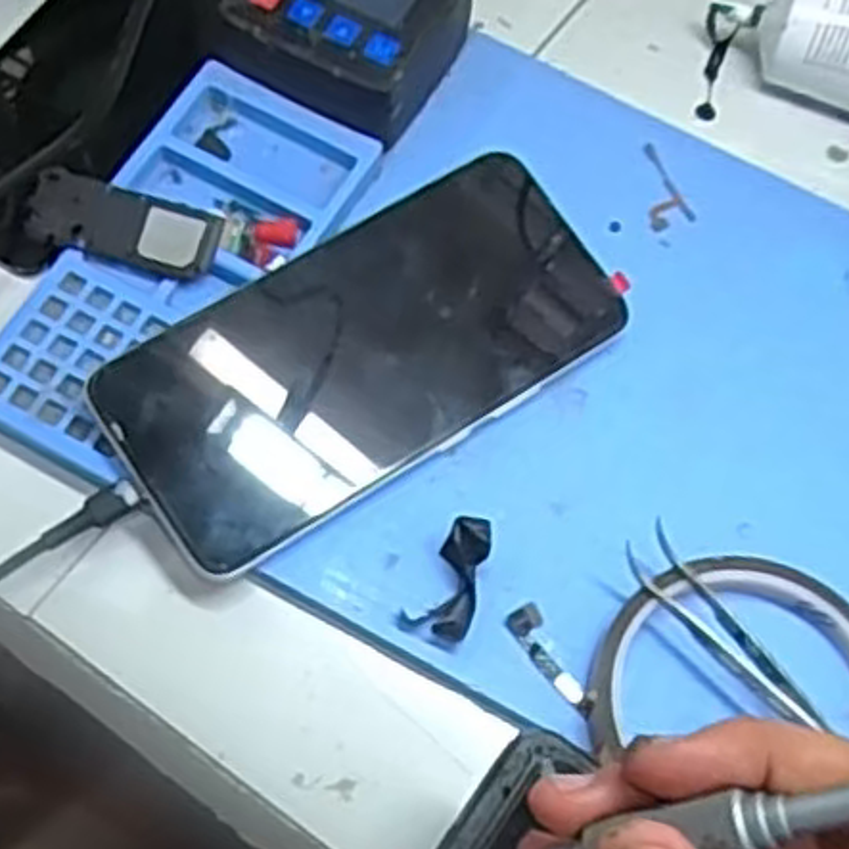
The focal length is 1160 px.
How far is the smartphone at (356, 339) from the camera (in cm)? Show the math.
Edge pixels: (137, 496), (571, 226)
Real size across the line of sight ≈ 16.1 cm
Size in the image = √((571 − 137)² + (496 − 226)²) = 511 px
Depth = focal length × real size / size in the image = 1160 × 16.1 / 511 = 36.5 cm
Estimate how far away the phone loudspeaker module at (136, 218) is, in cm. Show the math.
Edge pixels: (28, 199), (215, 254)
Real size across the line of sight ≈ 6.3 cm
Size in the image = √((215 − 28)² + (254 − 199)²) = 195 px
Depth = focal length × real size / size in the image = 1160 × 6.3 / 195 = 37.5 cm
